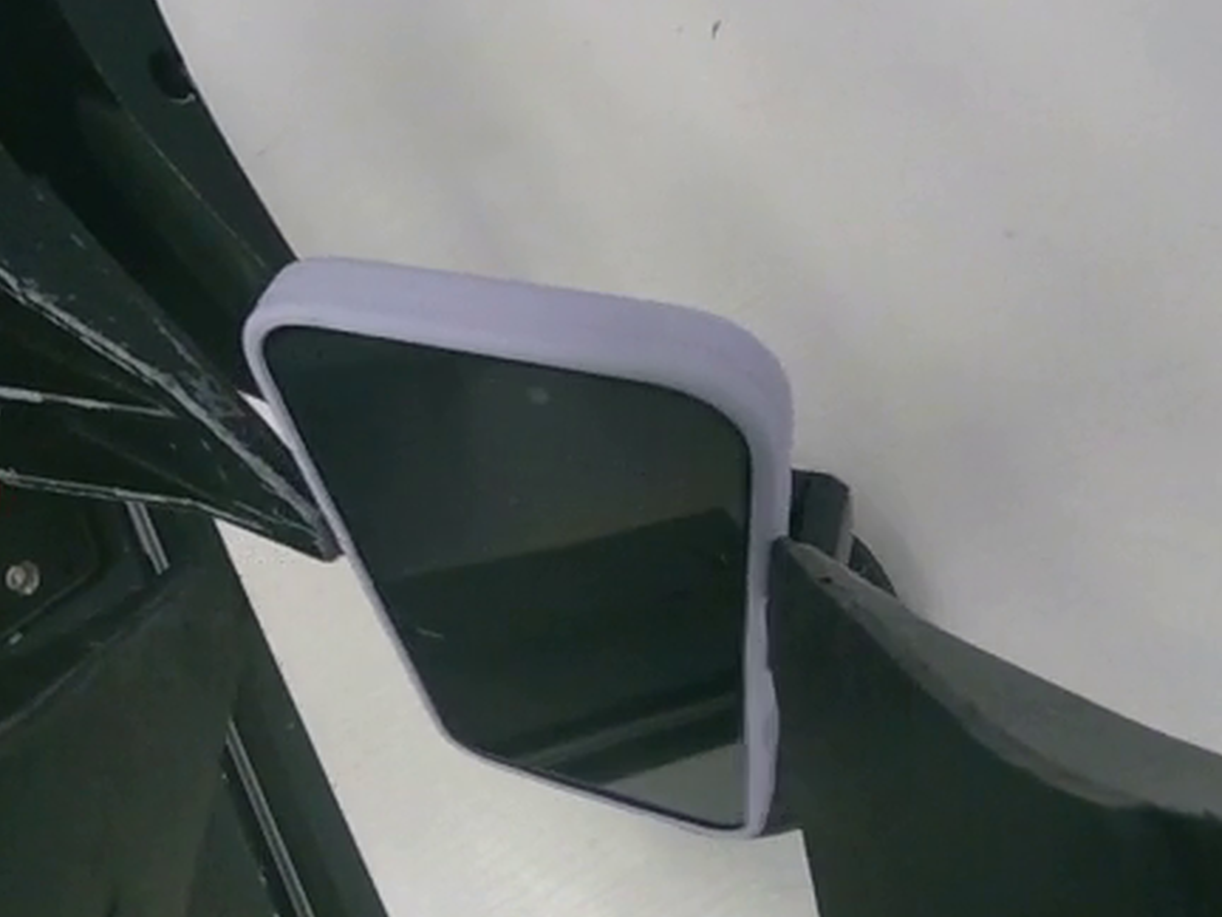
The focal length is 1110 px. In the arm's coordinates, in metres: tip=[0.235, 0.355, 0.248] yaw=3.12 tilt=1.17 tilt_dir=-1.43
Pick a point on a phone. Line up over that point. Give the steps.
Phone: pixel (550, 471)
Where the gripper would land: (546, 589)
Gap right in the picture ≈ 0.008 m
Gap up in the picture ≈ 0.013 m
Picture right, in the arm's axes = (cos(yaw), sin(yaw)) = (cos(3.12), sin(3.12)) = (-1.000, 0.022)
Picture up, in the arm's axes = (-sin(yaw), cos(yaw)) = (-0.022, -1.000)
Move = gap right × picture right + gap up × picture up = 0.008 × (-1.000, 0.022) + 0.013 × (-0.022, -1.000) = (-0.008, -0.013) m
Goal = tip + move = (0.235, 0.355) + (-0.008, -0.013) = (0.227, 0.342) m
Length of the move = √((-0.008)² + (-0.013)²) = 0.015 m
Already lined up (within 0.02 m)? 0.015 < 0.02, so yes
